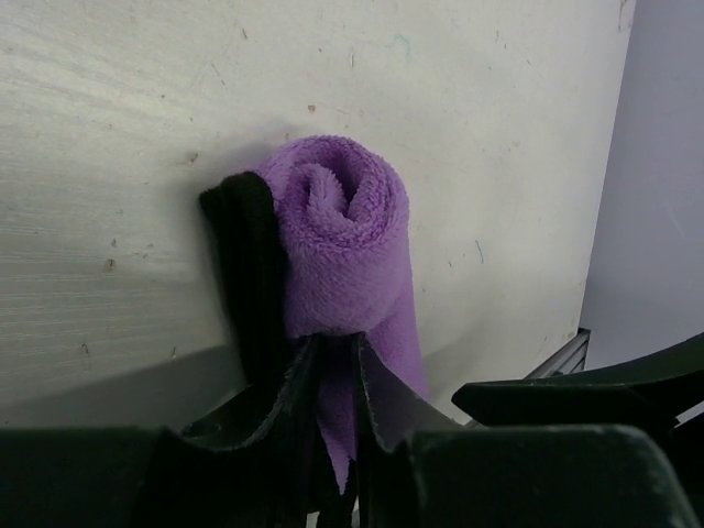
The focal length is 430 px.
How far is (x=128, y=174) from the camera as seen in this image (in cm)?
10.6

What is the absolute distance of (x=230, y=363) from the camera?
5.53 inches

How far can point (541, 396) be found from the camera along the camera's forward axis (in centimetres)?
19.3

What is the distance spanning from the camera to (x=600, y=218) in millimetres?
677

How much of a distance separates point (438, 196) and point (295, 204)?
0.129 m

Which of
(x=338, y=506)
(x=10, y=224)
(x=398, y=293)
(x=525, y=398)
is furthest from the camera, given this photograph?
(x=525, y=398)

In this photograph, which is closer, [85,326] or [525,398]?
[85,326]

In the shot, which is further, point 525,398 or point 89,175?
point 525,398

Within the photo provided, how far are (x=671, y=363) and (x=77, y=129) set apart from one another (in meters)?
0.229

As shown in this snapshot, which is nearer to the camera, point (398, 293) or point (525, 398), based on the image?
point (398, 293)

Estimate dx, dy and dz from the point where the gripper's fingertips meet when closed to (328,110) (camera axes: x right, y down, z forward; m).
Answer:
(-0.003, -0.082, 0.009)

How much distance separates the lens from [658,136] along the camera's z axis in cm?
62.3

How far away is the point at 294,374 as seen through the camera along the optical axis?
0.103 m

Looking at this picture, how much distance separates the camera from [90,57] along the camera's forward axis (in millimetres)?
95

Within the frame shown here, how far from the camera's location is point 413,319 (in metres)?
0.163

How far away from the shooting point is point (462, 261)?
0.895 ft

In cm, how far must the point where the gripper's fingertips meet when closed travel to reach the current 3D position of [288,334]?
1.8

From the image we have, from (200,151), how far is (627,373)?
19.4cm

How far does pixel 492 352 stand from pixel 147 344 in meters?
0.290

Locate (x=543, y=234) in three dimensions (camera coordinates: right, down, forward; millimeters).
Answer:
(179, -32, 415)

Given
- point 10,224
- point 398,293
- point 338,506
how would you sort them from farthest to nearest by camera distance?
point 338,506
point 398,293
point 10,224

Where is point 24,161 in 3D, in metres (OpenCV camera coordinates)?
(-0.070, -0.022, 0.089)

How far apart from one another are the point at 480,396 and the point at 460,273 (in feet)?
0.302

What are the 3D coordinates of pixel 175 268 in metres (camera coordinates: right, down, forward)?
(-0.051, 0.000, 0.120)

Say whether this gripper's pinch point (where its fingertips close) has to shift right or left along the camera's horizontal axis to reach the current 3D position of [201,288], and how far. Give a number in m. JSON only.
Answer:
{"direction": "left", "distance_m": 0.039}

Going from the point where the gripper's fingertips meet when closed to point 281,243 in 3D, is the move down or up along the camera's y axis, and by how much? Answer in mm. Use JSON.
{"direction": "up", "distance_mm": 31}

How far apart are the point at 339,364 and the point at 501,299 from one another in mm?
238
